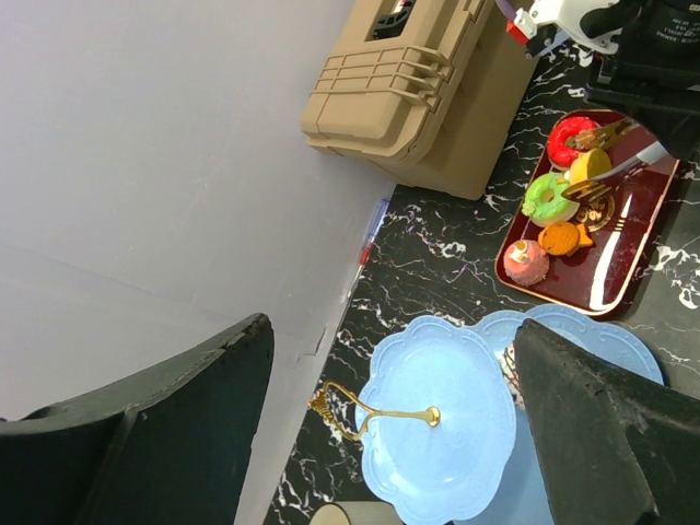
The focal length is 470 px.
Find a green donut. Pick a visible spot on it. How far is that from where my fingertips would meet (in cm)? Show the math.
Where the fingertips would meet: at (391, 323), depth ≈ 14.9 cm
Green donut: at (548, 208), depth ≈ 56.0 cm
Forward = object depth - fingertip depth = 56.0 - 14.9 = 41.1 cm
Right of the fingertips ≈ 17.9 cm
Down from the fingertips ≈ -8.7 cm
Straight-line distance = sqrt(forward^2 + right^2 + down^2) = sqrt(41.1^2 + 17.9^2 + (-8.7)^2) = 45.7 cm
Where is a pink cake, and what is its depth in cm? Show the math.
Pixel: (525, 259)
Edges: (515, 242), (536, 283)
Size in pixels = sqrt((536 - 515)^2 + (283 - 242)^2) = 46 px
Real size ≈ 5.5 cm
Depth = focal length * real size / size in pixels = 470 * 5.5 / 46 = 56.2 cm
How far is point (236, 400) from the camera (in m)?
0.117
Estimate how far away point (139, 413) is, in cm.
7.5
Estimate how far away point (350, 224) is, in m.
0.816
